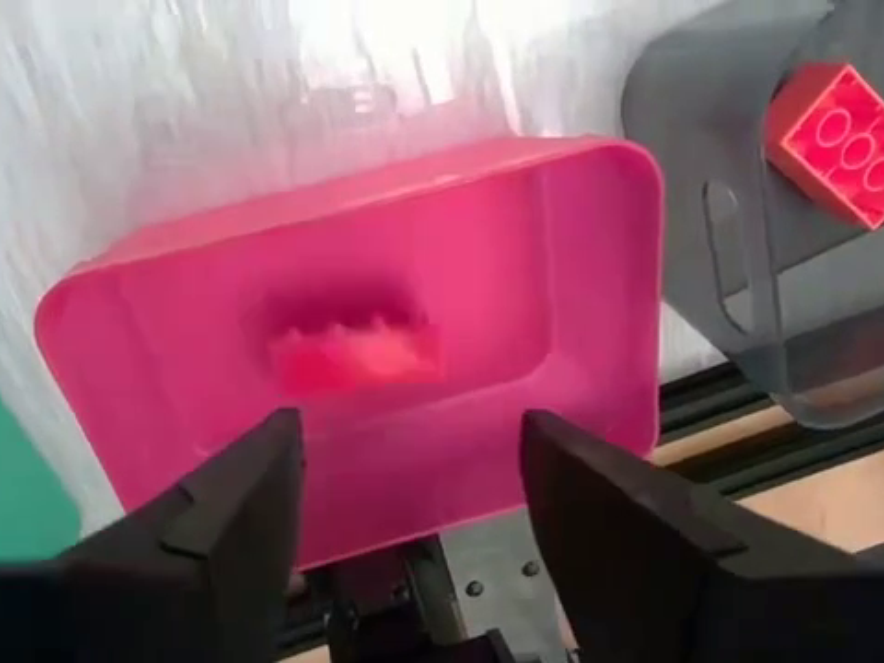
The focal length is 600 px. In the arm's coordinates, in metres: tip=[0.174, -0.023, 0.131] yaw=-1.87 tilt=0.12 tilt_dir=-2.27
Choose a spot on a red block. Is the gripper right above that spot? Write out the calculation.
Red block: at (347, 350)
Where the gripper would land: (343, 238)
Error right in the image ≈ -0.001 m
Error up in the image ≈ -0.036 m
Image right, in the arm's axes = (cos(yaw), sin(yaw)) = (cos(-1.87), sin(-1.87)) = (-0.295, -0.956)
Image up, in the arm's axes = (-sin(yaw), cos(yaw)) = (0.956, -0.295)
Move = error right · image right + error up · image up = -0.001 · (-0.295, -0.956) + (-0.036) · (0.956, -0.295) = (-0.034, 0.012) m
Goal = tip + move = (0.174, -0.023) + (-0.034, 0.012) = (0.140, -0.011) m
Distance to move = √((-0.034)² + 0.012²) = 0.036 m
Lined up (within 0.02 m)? 0.036 ≥ 0.02, so no
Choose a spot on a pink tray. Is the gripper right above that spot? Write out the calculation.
Pink tray: at (540, 395)
Where the gripper would land: (343, 238)
Error right in the image ≈ 0.091 m
Error up in the image ≈ -0.074 m
Image right, in the arm's axes = (cos(yaw), sin(yaw)) = (cos(-1.87), sin(-1.87)) = (-0.295, -0.956)
Image up, in the arm's axes = (-sin(yaw), cos(yaw)) = (0.956, -0.295)
Move = error right · image right + error up · image up = 0.091 · (-0.295, -0.956) + (-0.074) · (0.956, -0.295) = (-0.098, -0.065) m
Goal = tip + move = (0.174, -0.023) + (-0.098, -0.065) = (0.076, -0.088) m
Distance to move = √((-0.098)² + (-0.065)²) = 0.118 m
Lined up (within 0.02 m)? 0.118 ≥ 0.02, so no
